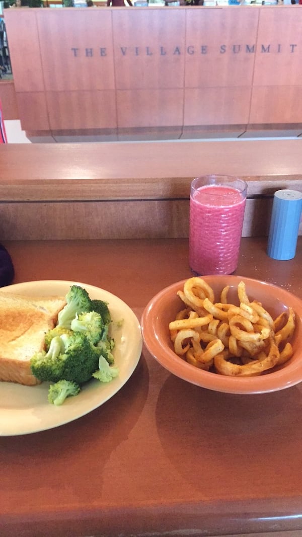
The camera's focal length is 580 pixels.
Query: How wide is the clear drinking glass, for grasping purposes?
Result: 6.2 cm.
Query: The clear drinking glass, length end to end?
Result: 11.9 cm.
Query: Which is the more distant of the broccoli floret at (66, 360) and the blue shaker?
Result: The blue shaker.
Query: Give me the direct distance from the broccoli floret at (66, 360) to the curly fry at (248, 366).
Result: 16.8 cm.
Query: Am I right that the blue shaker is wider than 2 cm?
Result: Yep.
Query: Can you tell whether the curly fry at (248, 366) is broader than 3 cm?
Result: Nope.
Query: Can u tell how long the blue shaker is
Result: 8.9 cm.
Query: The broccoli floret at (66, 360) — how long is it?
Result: 6.5 cm.
